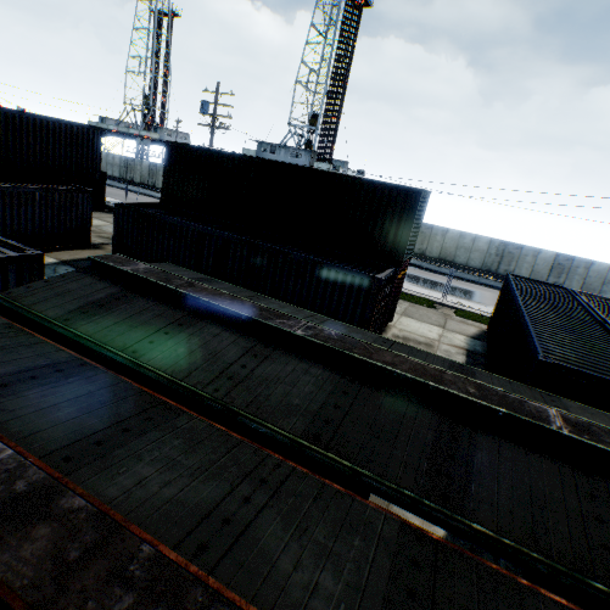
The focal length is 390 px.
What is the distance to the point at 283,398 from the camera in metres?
4.03

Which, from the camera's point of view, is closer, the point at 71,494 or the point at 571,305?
the point at 71,494

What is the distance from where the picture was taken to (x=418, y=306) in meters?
21.7

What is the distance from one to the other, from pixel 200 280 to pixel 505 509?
552 cm

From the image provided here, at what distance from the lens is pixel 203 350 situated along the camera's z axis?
15.0 ft

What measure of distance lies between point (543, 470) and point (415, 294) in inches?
832

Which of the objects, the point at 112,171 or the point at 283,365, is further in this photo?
the point at 112,171

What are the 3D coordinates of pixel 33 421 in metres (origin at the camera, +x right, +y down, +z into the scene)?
(-2.04, 0.88, 2.89)

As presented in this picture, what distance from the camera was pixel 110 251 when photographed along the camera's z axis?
19.9m

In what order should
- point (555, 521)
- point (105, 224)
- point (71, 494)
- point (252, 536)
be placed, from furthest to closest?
point (105, 224) → point (555, 521) → point (252, 536) → point (71, 494)

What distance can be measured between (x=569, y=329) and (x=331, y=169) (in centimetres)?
3333

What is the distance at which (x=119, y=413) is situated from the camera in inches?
130

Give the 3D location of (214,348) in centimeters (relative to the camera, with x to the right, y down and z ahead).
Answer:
(-108, 52, 464)

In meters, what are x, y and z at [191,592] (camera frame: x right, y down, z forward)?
(-0.53, 1.33, 1.85)

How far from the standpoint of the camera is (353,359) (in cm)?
465

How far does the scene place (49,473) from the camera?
2.26 metres

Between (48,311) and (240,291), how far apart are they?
3.00 m

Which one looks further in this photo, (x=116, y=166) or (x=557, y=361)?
(x=116, y=166)

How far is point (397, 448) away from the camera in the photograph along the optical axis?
366cm

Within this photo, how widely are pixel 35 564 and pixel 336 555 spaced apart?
64.0 inches

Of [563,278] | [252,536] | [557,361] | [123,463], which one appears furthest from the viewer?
[563,278]

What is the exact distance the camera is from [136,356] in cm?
430

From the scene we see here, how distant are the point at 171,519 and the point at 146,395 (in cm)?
154
